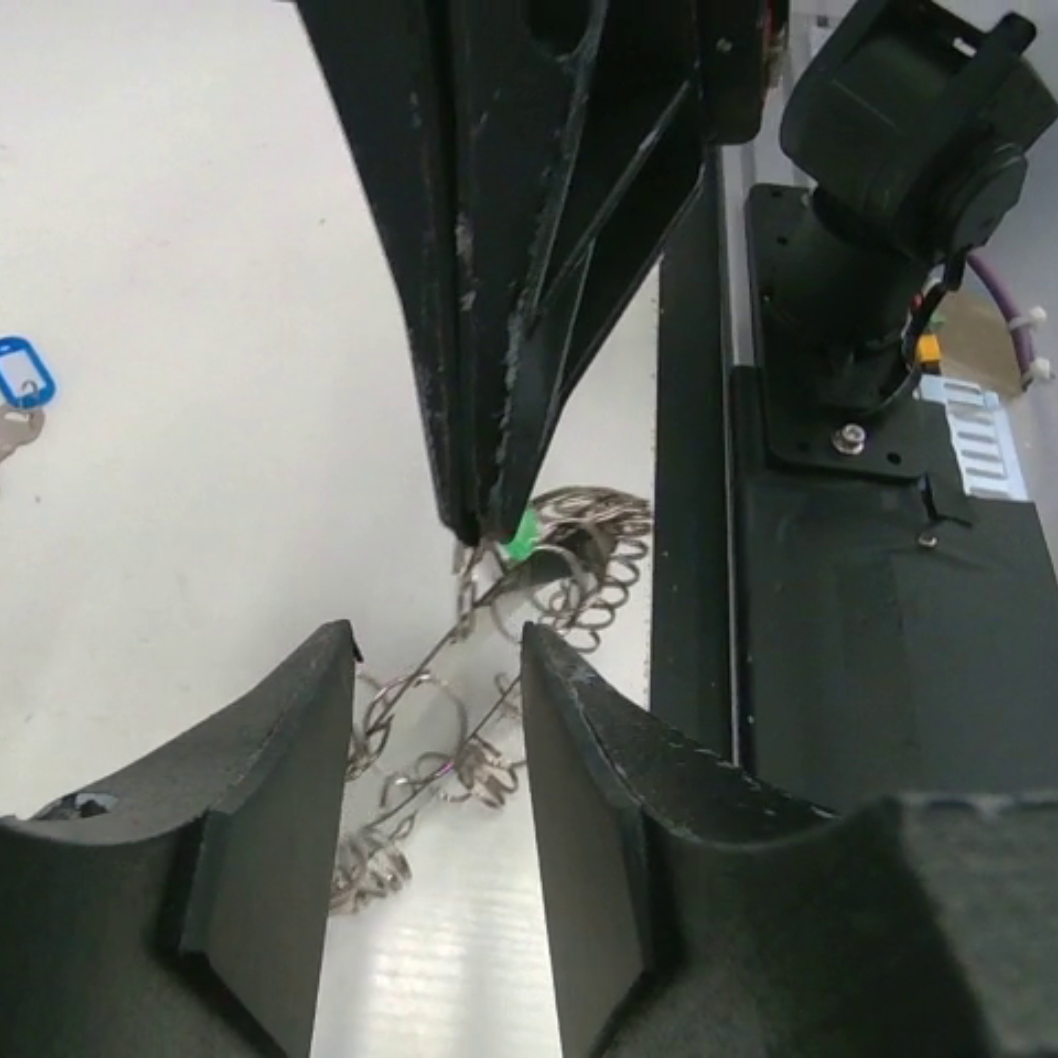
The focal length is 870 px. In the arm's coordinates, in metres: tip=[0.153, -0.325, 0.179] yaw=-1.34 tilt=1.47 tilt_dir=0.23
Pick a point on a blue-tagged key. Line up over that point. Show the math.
Blue-tagged key: pixel (14, 364)
Where the gripper would land: (420, 872)
Error right in the picture ≈ -0.192 m
Error up in the picture ≈ 0.220 m
Picture right, in the arm's axes = (cos(yaw), sin(yaw)) = (cos(-1.34), sin(-1.34)) = (0.229, -0.973)
Picture up, in the arm's axes = (-sin(yaw), cos(yaw)) = (0.973, 0.229)
Move = error right * picture right + error up * picture up = -0.192 * (0.229, -0.973) + 0.220 * (0.973, 0.229) = (0.170, 0.237) m
Target = tip + move = (0.153, -0.325) + (0.170, 0.237) = (0.323, -0.088) m
Distance to move = sqrt(0.170^2 + 0.237^2) = 0.292 m
Already lined up (within 0.02 m)? 0.292 >= 0.02, so no
